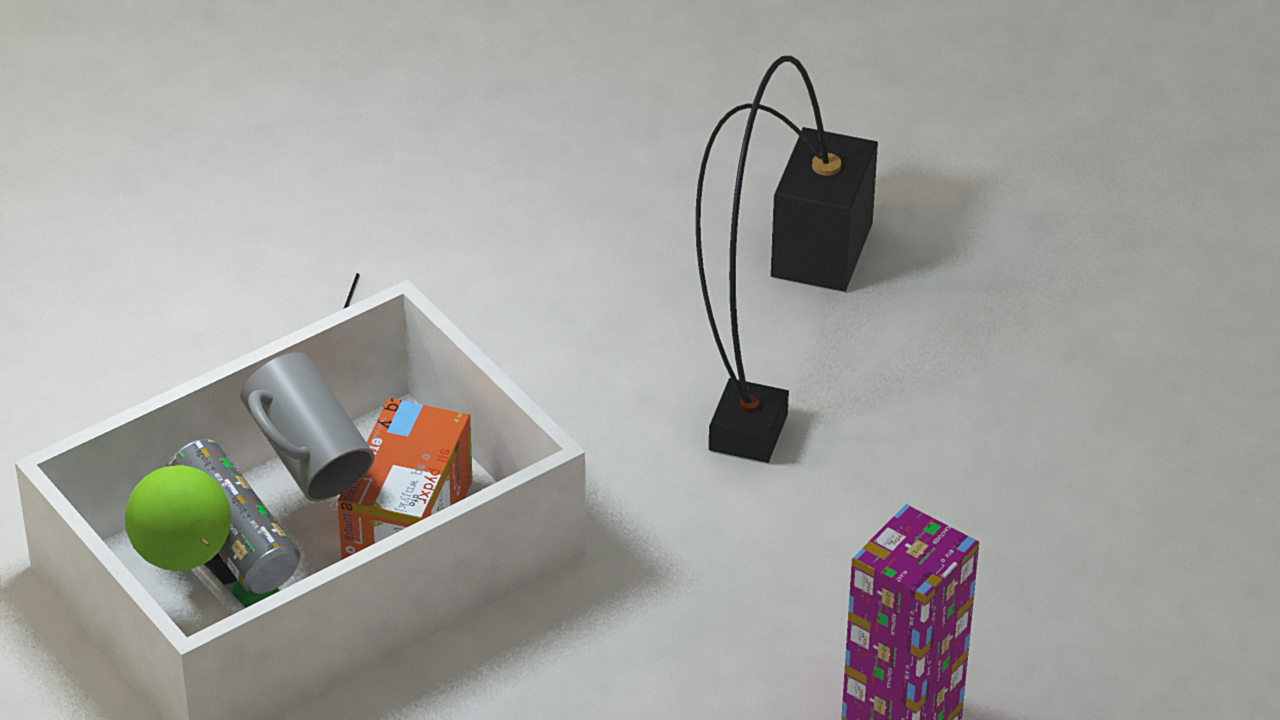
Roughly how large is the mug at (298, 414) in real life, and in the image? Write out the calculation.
True span ≈ 12.3 cm
Edges: (265, 364), (348, 488)
Span in pixels = √((348 − 265)² + (488 − 364)²) = 149 px
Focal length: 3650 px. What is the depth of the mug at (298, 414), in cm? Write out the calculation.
Depth = focal length × true span ÷ span in pixels = 3650 × 12.3 ÷ 149 = 301.3 cm
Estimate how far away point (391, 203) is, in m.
3.372
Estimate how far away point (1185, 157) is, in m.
3.428
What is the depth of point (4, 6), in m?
3.587
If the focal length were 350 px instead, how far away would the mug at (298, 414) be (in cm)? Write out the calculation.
Depth = focal length × true span ÷ span in pixels = 350 × 12.3 ÷ 149 = 28.9 cm
